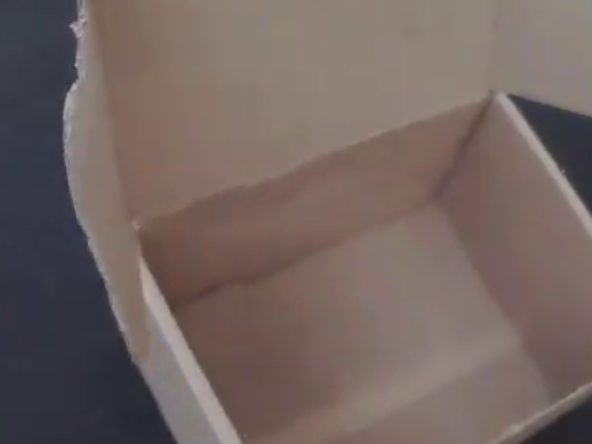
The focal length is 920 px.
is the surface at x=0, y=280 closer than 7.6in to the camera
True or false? False.
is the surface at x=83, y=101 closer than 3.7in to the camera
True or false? False.
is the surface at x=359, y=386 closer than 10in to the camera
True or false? False.
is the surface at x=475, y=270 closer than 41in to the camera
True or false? True.
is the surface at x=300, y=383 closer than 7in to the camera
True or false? False.
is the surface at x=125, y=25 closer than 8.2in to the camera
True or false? False.
